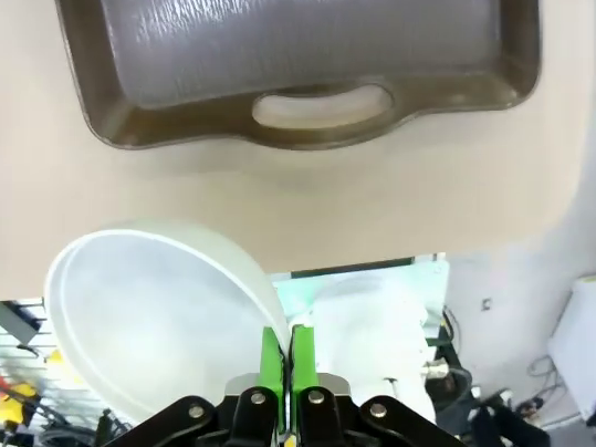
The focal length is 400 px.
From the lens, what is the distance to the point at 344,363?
0.419 m

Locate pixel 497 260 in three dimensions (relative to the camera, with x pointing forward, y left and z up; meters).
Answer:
(1.454, -0.794, -0.139)

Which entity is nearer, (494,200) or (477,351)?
(494,200)

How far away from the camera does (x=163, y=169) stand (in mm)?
263

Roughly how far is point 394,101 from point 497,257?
56.44 inches

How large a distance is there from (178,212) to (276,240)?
0.248 ft

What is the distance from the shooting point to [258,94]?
23.7 cm

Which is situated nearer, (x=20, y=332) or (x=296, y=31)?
(x=296, y=31)

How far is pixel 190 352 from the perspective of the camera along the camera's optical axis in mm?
175

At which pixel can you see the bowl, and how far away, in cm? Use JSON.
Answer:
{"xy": [146, 307], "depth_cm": 16.8}

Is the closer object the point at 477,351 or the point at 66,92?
the point at 66,92

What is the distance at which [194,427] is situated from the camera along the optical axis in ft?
0.291

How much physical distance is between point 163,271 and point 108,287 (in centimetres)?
2.7

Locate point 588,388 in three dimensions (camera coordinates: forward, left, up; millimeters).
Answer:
(1397, -1372, -744)

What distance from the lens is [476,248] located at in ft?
1.020

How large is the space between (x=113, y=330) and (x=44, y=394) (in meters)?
0.679

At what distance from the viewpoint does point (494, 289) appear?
5.031 ft

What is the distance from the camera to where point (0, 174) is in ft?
0.826
